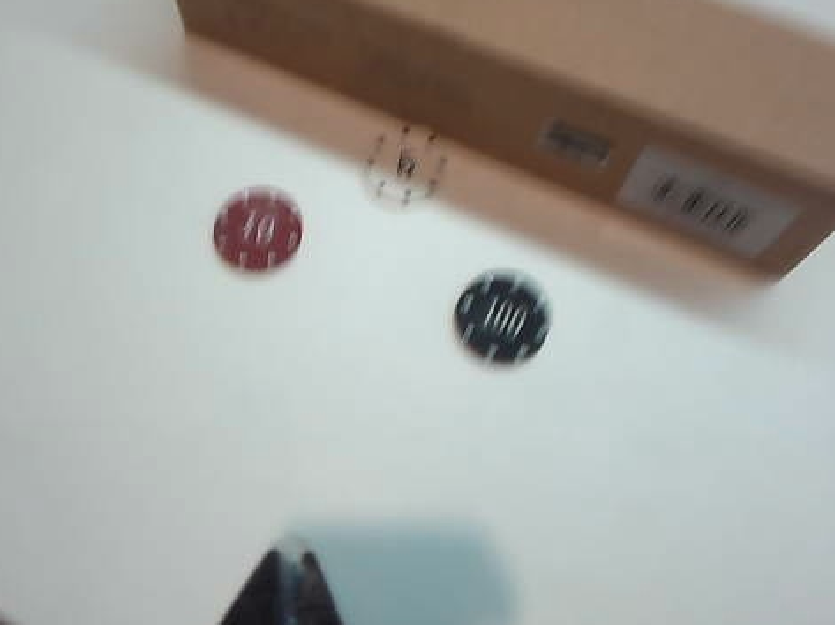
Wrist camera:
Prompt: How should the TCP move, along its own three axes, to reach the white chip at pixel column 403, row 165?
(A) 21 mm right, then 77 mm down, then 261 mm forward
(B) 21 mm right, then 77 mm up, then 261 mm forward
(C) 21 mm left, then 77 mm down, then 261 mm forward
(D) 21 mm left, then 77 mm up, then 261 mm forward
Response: A

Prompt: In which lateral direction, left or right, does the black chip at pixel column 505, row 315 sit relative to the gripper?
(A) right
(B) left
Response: A

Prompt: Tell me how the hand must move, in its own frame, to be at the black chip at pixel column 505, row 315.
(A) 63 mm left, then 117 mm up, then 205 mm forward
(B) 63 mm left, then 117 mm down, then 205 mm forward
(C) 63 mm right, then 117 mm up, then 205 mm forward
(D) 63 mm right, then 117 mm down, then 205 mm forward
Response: D

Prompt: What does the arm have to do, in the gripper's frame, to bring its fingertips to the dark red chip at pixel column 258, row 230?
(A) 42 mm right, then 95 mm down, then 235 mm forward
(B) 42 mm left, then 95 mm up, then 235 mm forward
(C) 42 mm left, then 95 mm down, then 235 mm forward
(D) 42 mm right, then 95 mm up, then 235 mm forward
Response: C

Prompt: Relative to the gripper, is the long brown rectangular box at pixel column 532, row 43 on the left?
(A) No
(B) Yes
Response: A

